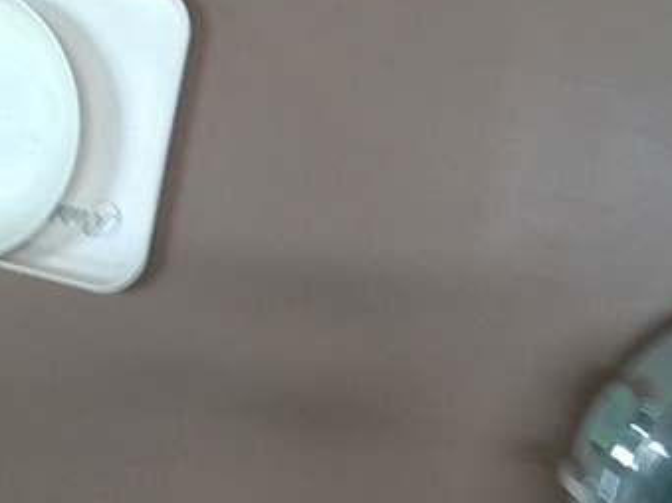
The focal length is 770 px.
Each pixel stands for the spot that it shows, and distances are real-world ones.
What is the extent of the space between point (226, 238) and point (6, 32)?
0.216m

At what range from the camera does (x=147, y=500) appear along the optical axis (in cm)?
56.3

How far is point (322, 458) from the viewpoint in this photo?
534mm

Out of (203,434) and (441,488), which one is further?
(203,434)

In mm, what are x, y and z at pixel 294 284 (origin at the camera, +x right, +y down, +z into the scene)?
(-28, 23, 534)

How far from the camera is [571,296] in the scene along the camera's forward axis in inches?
19.43

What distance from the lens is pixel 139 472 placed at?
56.4 cm

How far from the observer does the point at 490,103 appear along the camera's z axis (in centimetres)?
50.0

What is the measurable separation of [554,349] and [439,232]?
0.357 feet

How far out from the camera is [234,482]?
0.549 m

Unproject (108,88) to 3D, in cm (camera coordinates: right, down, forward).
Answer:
(-15.8, -11.3, 55.2)

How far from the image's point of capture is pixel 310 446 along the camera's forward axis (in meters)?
0.536

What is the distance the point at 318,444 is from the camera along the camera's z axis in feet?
1.754

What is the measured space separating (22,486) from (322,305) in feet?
0.896

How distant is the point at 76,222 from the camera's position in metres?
0.561

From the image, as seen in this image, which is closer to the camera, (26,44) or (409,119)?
(409,119)

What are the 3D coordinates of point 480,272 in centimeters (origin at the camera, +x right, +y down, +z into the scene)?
(9.6, 1.4, 50.6)

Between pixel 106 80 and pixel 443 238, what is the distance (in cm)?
25.9

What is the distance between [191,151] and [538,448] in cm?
31.3

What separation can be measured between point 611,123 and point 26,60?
0.406m
